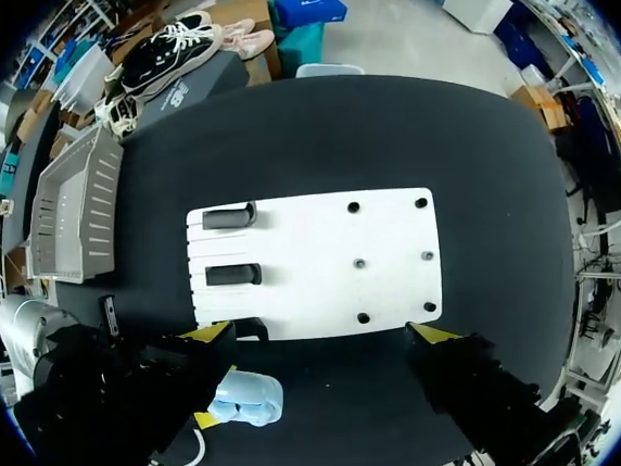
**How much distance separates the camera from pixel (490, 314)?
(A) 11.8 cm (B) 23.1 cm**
B

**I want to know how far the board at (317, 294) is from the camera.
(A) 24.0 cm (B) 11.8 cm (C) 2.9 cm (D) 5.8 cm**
A

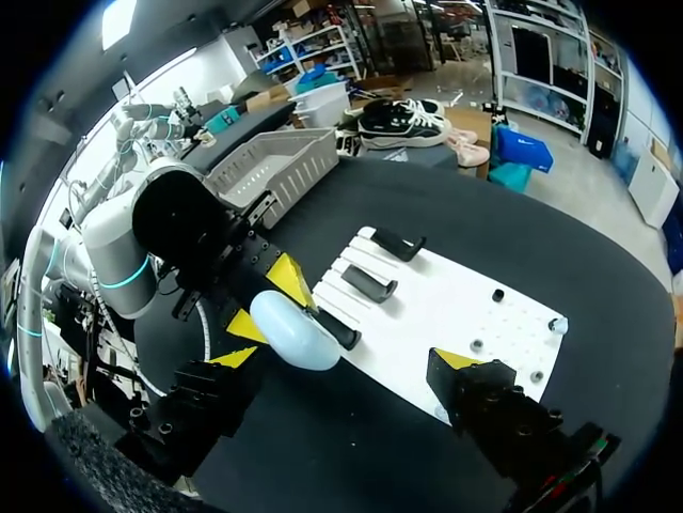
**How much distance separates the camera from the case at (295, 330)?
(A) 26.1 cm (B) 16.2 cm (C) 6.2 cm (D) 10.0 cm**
D

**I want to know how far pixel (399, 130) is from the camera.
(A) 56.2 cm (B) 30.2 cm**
A

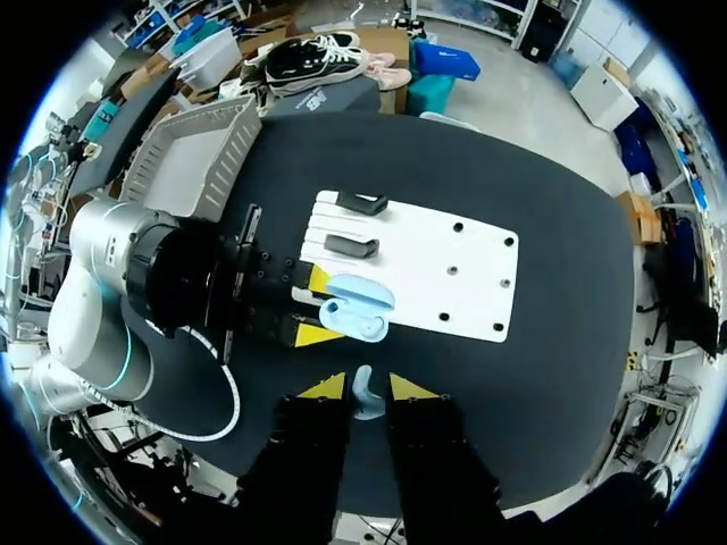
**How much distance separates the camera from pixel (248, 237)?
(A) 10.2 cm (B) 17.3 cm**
B

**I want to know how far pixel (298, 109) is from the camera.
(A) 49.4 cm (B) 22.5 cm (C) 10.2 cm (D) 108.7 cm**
A

